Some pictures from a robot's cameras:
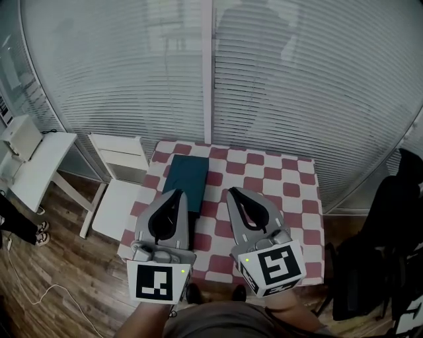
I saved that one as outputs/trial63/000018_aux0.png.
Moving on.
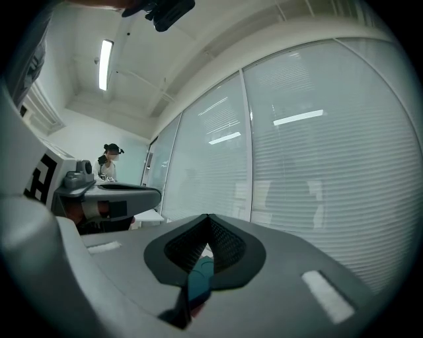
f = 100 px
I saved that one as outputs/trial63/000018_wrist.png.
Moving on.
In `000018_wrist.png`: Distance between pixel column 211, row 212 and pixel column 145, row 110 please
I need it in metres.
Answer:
3.61
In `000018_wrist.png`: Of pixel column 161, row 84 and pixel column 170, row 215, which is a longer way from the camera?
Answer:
pixel column 161, row 84
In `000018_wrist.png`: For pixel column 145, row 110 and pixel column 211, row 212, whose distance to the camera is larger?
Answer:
pixel column 145, row 110
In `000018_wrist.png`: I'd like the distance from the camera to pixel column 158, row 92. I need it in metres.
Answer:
1.98
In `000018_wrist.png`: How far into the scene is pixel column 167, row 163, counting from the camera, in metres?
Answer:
1.29
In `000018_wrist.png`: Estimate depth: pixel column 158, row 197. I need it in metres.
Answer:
0.13
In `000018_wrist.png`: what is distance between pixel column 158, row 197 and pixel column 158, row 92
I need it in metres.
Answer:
2.95
